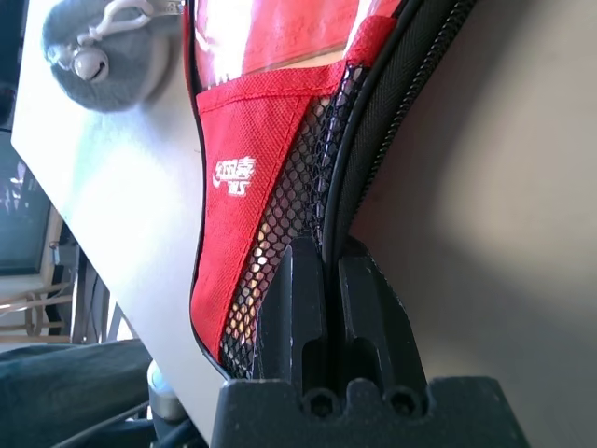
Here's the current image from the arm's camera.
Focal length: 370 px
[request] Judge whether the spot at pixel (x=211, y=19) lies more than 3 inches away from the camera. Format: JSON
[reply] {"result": true}
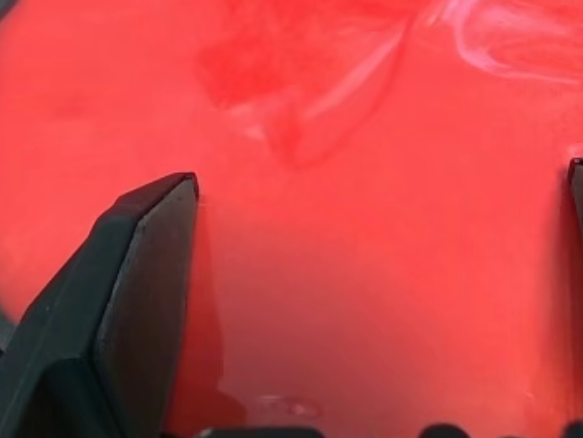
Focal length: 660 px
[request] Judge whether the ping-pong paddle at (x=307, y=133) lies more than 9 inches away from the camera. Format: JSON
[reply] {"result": false}
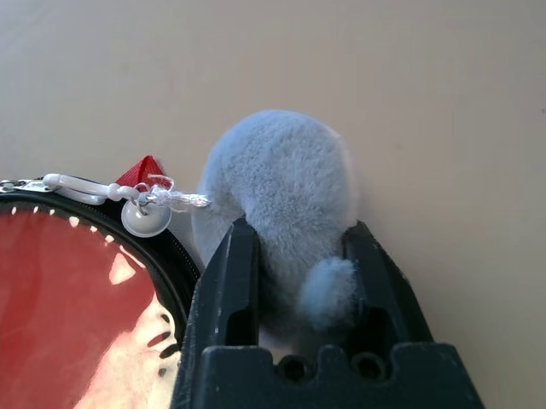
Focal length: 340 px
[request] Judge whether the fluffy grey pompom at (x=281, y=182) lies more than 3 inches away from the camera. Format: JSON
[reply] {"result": true}
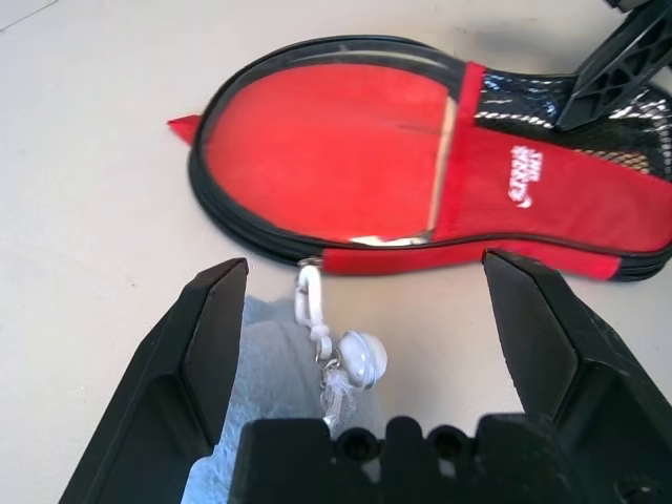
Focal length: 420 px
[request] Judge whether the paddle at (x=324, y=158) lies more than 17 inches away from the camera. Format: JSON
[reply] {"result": false}
